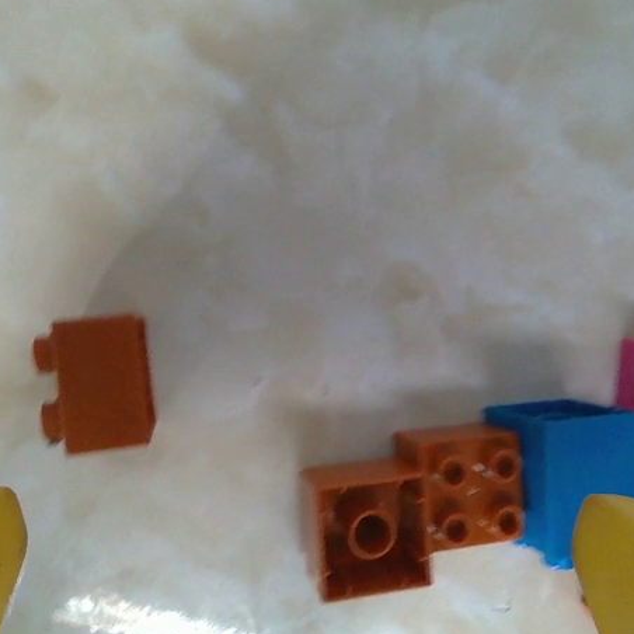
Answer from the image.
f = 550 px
<question>To slide the brown-orange lego at (101, 411) to the horizontal centre of the photo, which way should it move, right or left?</question>
<answer>right</answer>
<question>A lid slides in horizontally and hides the brown-orange lego at (101, 411) only after hiding the blue brick at (581, 448). From which side of the image does it enter: left or right?</question>
<answer>right</answer>
<question>If a printed copy of the photo were rotated by 180 degrees once, where would the blue brick at (581, 448) be, right or left?</question>
<answer>left</answer>
